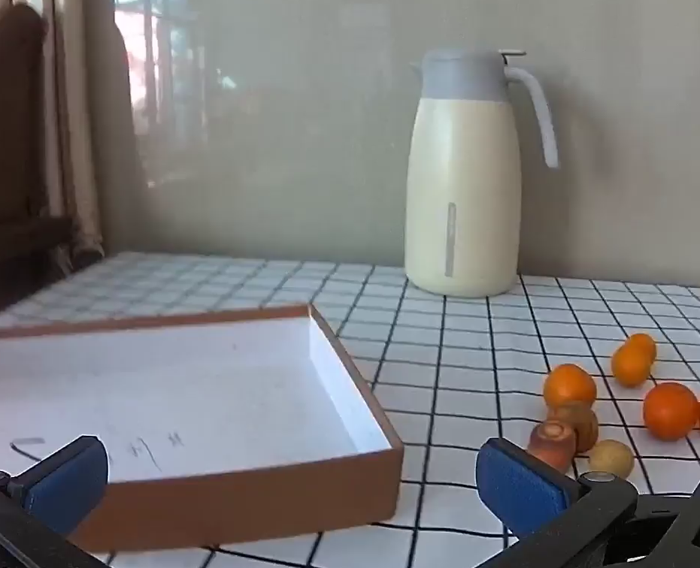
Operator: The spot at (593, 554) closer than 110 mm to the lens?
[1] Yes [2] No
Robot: [1] Yes
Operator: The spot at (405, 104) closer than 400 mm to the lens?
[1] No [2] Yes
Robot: [1] No
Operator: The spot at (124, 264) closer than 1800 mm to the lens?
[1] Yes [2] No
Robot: [1] Yes
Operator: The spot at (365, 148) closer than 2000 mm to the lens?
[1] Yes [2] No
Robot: [1] Yes
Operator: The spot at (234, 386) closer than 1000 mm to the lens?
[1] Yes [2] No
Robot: [1] Yes
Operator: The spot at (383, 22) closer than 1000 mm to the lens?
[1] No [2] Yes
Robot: [2] Yes
